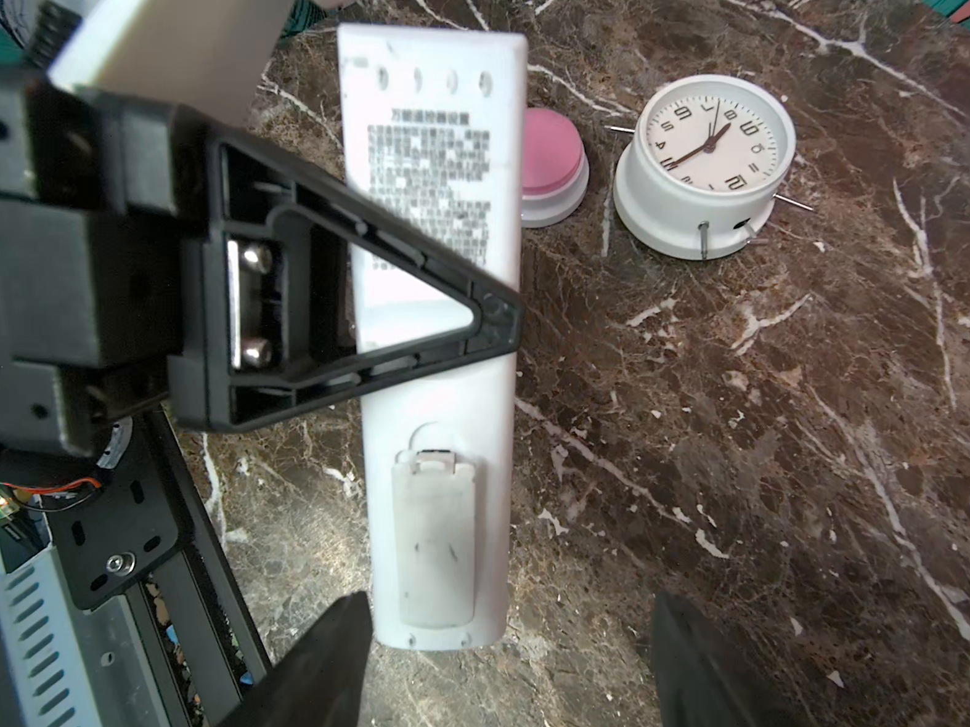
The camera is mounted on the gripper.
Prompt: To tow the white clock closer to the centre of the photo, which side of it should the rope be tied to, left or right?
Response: left

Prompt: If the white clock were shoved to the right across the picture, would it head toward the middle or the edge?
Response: the edge

